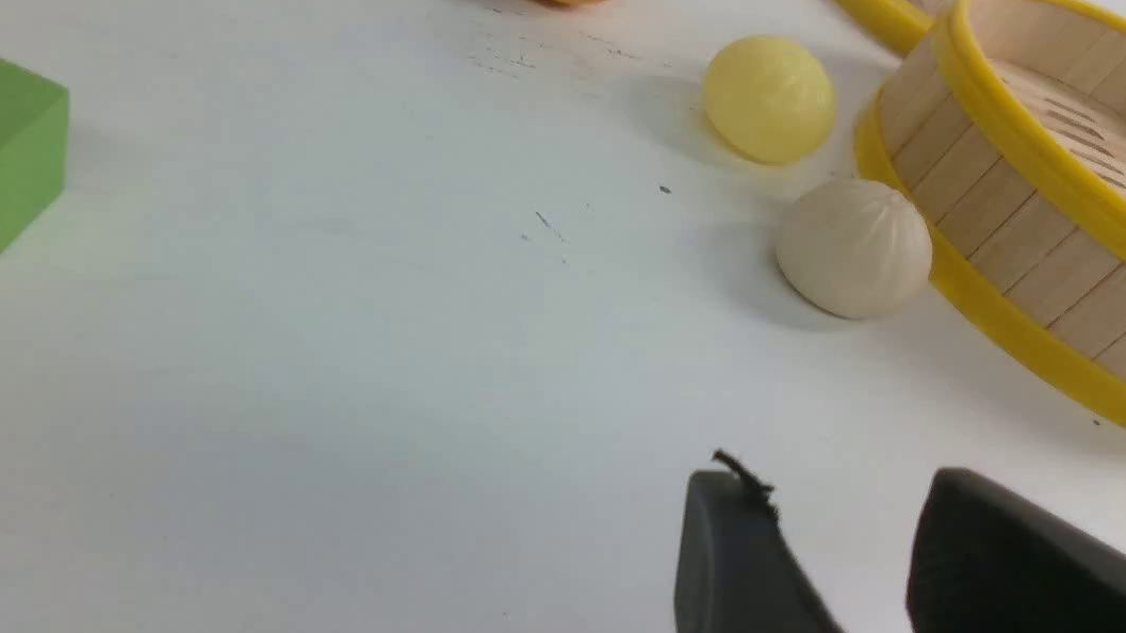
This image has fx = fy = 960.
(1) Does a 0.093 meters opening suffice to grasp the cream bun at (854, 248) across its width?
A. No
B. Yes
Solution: B
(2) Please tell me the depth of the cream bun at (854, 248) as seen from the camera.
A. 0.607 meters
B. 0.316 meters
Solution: B
